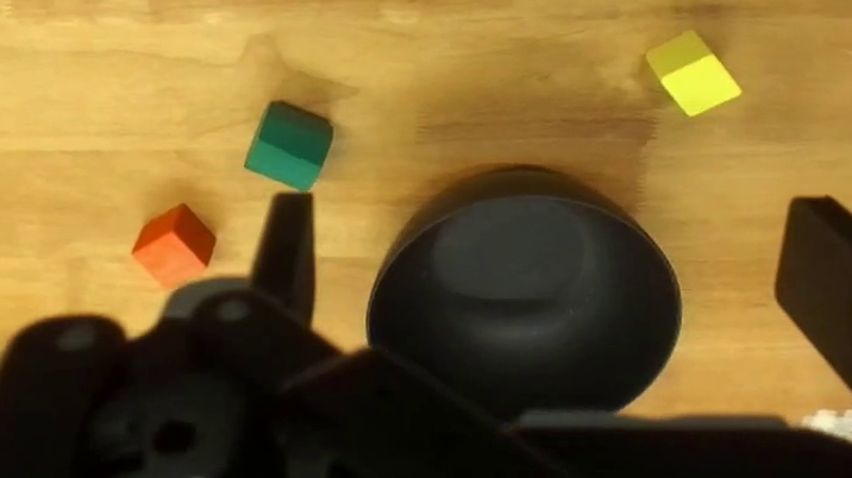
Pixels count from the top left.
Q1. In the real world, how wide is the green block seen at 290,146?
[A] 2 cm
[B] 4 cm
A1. [B] 4 cm

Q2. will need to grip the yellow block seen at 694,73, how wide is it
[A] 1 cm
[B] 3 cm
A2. [B] 3 cm

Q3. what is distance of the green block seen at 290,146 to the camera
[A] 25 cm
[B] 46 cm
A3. [B] 46 cm

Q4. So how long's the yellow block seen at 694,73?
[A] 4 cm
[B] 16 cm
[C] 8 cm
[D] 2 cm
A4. [A] 4 cm

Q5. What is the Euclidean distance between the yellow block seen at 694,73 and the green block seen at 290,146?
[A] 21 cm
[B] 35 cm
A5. [A] 21 cm

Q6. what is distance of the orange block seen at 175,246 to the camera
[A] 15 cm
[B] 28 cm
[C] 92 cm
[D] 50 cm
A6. [D] 50 cm

